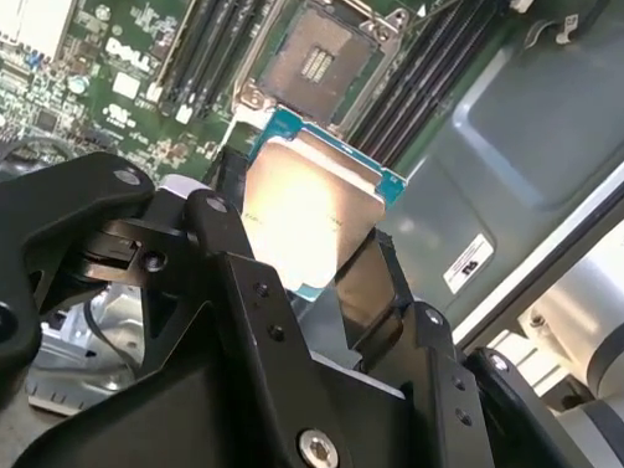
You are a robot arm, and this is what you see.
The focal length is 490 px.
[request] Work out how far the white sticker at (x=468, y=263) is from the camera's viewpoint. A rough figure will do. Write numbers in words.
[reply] Two hundred forty-eight millimetres.
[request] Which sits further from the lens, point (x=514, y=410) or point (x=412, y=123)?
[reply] Point (x=412, y=123).
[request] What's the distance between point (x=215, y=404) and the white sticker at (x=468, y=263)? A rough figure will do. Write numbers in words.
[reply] Two hundred millimetres.
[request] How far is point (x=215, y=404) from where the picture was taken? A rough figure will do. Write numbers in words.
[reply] Seventy-one millimetres.
